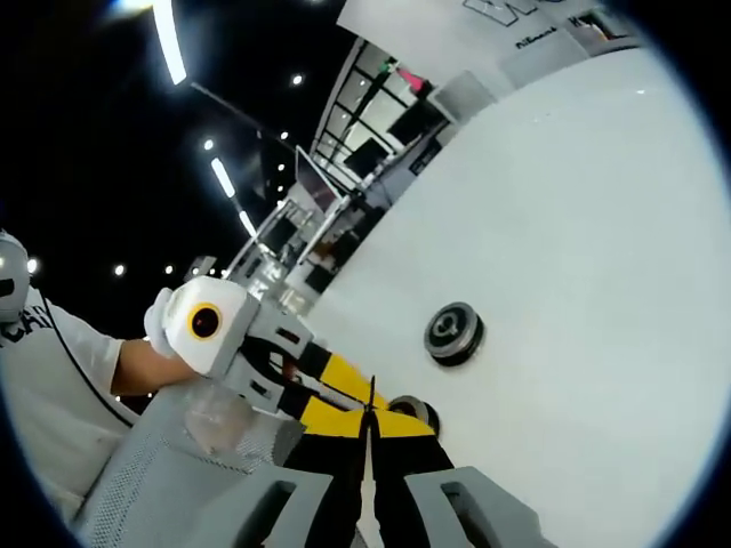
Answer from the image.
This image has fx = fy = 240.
Operator: Pixel (417, 214) and pixel (356, 133): which is further from the camera?
Robot: pixel (356, 133)
Operator: Depth estimate for pixel (298, 168), please.
Robot: 80.6 cm
Operator: Note to self: check how much farther pixel (249, 196) is from the camera than pixel (398, 265).
Robot: 358.3 cm
